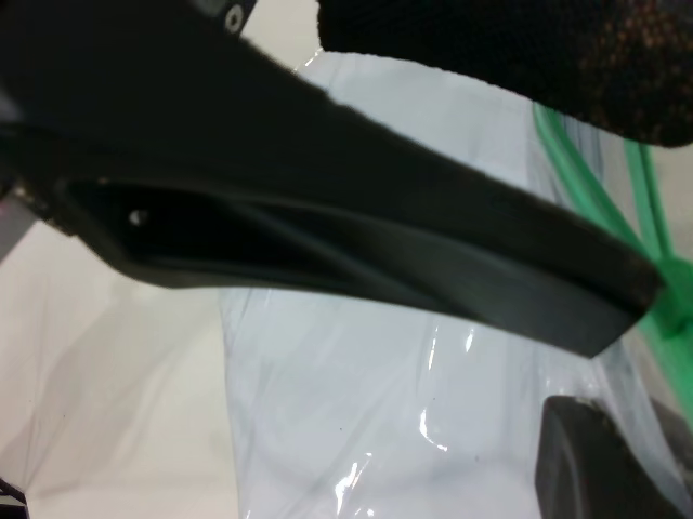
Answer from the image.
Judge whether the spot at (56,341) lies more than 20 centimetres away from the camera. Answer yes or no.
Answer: yes
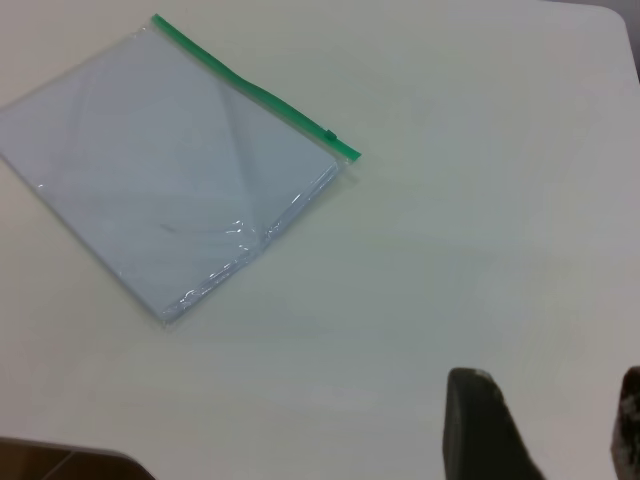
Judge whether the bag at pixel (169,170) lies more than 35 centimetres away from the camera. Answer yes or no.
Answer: yes
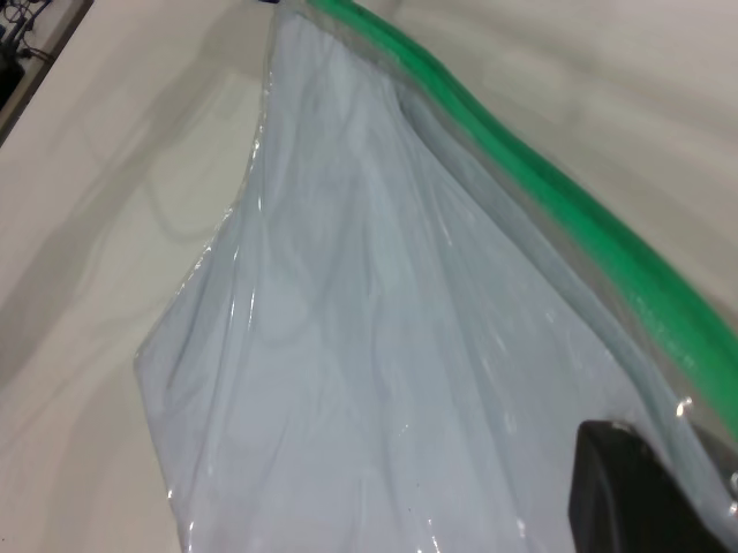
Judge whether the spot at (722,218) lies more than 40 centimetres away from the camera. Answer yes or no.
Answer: no
